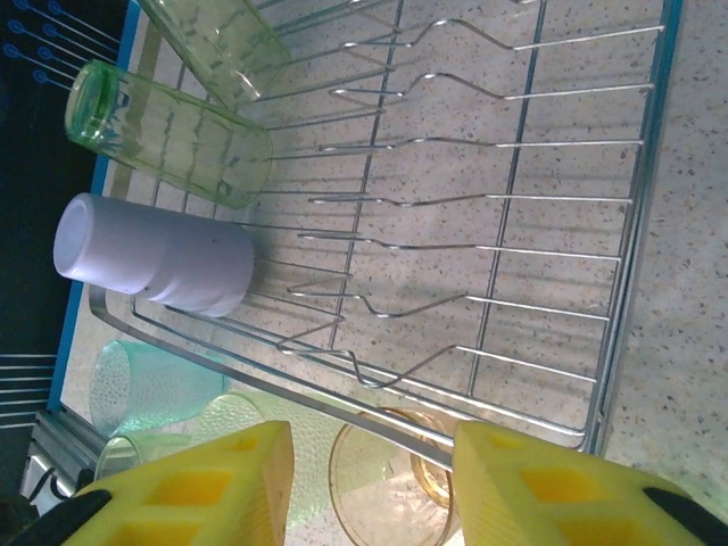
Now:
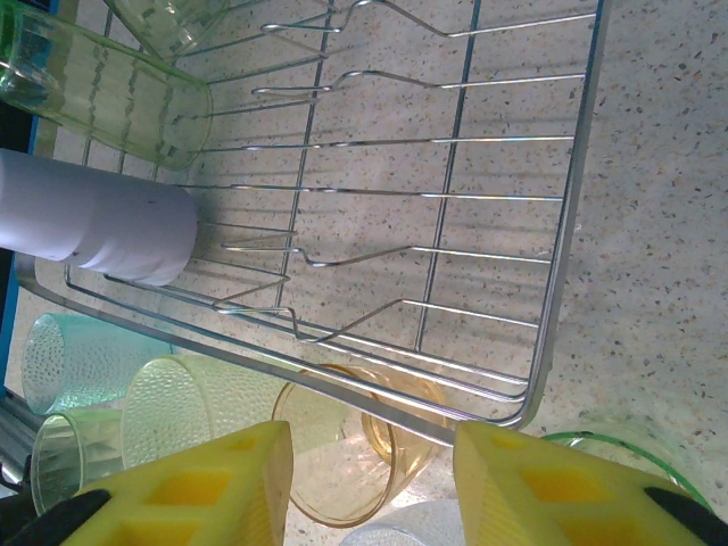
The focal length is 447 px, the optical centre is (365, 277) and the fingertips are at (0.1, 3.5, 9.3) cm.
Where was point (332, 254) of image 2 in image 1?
[384, 295]
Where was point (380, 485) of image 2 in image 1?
[430, 525]
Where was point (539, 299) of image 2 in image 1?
[590, 350]
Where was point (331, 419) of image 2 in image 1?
[381, 456]
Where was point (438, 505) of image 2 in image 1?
out of view
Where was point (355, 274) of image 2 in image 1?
[406, 315]
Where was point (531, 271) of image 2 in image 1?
[582, 322]
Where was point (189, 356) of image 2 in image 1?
[252, 393]
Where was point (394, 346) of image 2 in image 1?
[444, 389]
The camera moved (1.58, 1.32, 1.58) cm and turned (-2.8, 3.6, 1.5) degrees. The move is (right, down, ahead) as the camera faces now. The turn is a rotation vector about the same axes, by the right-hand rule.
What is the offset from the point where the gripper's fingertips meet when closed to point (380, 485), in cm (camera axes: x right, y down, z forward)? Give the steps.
Match in image 1: (430, 525)
Lens distortion: small
Without the rotation = (430, 525) rotated by (2.8, -3.6, -1.5) degrees = (406, 494)
Shift in x = 406 - 380 = 26 px
Pixels from centre = 406 - 365 = 41 px
Depth = (focal length * move right - pixels from centre * move ahead) / shift = (447 * 1.58 - 41 * 1.58) / 26 = (706.26 - 64.78) / 26 = 641.48 / 26 = 24.7 cm
Right of the camera = (x - centre x) * depth / focal length = (380 - 365) * 24.7 / 447 = 0.8 cm
Down from the camera = (y - centre y) * depth / focal length = (485 - 277) * 24.7 / 447 = 11.5 cm
Offset = (right, down, depth) - fingertips = (0.8, 11.5, 24.7) - (0.1, 3.5, 9.3) = (0.7, 8.0, 15.4) cm
Would the fingertips close on that exact spot? no
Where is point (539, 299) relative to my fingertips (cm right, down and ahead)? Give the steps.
Match in image 1: (590, 350)
Lens distortion: small
Without the rotation = (590, 350) rotated by (2.8, -3.6, -1.5) degrees = (556, 321)
Shift in y = 321 - 299 = 22 px
Pixels from centre = 321 - 277 = 44 px
Depth = (focal length * move down - pixels from centre * move ahead) / shift = (447 * 1.32 - 44 * 1.58) / 22 = (590.04 - 69.52) / 22 = 520.52 / 22 = 23.7 cm
Right of the camera = (x - centre x) * depth / focal length = (539 - 365) * 23.7 / 447 = 9.2 cm
Down from the camera = (y - centre y) * depth / focal length = (299 - 277) * 23.7 / 447 = 1.2 cm
Offset = (right, down, depth) - fingertips = (9.2, 1.2, 23.7) - (0.1, 3.5, 9.3) = (9.1, -2.3, 14.4) cm
Would the fingertips close on that exact spot? no
